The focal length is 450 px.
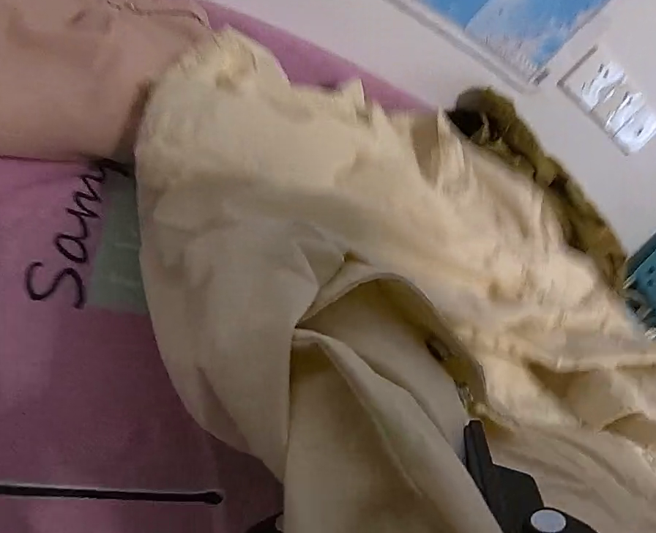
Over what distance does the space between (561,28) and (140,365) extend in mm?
614

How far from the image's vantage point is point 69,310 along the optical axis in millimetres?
189

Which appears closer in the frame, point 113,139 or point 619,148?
point 113,139

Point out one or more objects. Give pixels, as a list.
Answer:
- peach pillow (13, 70)
- large cream jacket (416, 231)

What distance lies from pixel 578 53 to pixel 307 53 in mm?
375

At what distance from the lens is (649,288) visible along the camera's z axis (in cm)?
88.3

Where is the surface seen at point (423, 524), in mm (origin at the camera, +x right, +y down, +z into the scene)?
(16, 47, 71)

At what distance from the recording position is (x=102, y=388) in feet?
0.573

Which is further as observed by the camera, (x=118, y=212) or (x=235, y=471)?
(x=118, y=212)

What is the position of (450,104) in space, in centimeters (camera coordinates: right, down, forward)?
(15.8, -22.6, 57.4)

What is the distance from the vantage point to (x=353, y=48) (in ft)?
1.629

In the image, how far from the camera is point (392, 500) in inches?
3.05

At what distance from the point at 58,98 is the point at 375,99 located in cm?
39.5

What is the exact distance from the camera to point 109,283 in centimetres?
21.0

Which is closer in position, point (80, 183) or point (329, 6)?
point (80, 183)

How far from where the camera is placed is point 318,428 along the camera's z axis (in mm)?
94

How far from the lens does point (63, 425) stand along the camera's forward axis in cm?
15.5

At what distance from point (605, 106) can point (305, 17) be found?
0.481 meters
